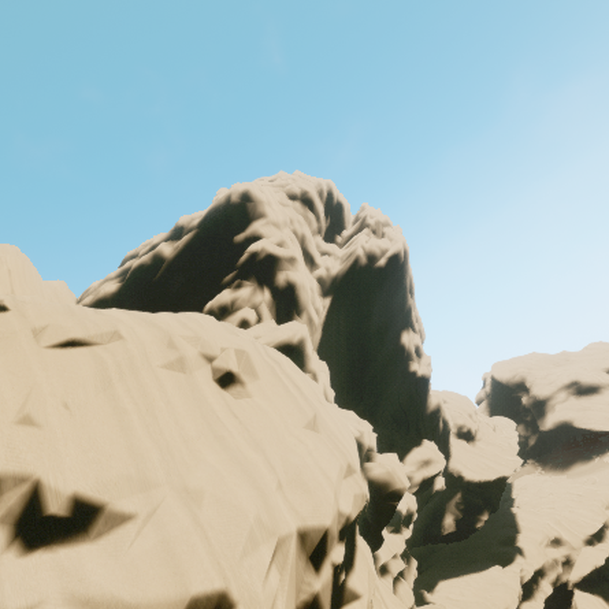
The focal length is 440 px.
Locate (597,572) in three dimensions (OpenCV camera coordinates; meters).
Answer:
(26.55, 24.03, 41.64)

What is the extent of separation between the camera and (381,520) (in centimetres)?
2159

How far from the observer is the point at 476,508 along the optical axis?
141 ft

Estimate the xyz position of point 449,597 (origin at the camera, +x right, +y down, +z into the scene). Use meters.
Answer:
(10.90, 21.69, 34.79)

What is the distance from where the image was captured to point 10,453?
8.48m

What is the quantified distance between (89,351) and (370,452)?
51.0 ft

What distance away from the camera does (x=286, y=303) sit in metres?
29.7

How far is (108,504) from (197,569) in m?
2.11

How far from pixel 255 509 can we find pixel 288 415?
12.4 ft

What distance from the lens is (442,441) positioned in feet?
154

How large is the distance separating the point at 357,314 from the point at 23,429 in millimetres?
30788

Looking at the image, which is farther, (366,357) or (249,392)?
(366,357)

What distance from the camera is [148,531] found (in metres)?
8.83

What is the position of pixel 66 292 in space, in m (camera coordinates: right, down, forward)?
(-17.12, -1.02, 31.91)

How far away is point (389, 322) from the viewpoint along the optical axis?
41.4 meters

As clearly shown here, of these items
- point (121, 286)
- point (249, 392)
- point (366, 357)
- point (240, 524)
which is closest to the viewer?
point (240, 524)

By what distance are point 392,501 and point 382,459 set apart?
2.04 meters

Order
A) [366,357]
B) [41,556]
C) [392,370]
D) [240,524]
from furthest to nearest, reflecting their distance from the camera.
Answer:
1. [392,370]
2. [366,357]
3. [240,524]
4. [41,556]

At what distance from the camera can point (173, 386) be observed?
1196 centimetres

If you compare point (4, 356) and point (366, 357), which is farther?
point (366, 357)

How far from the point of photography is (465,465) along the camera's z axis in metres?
45.8

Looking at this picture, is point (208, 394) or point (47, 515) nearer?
point (47, 515)

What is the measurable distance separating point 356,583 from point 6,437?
28.2 ft
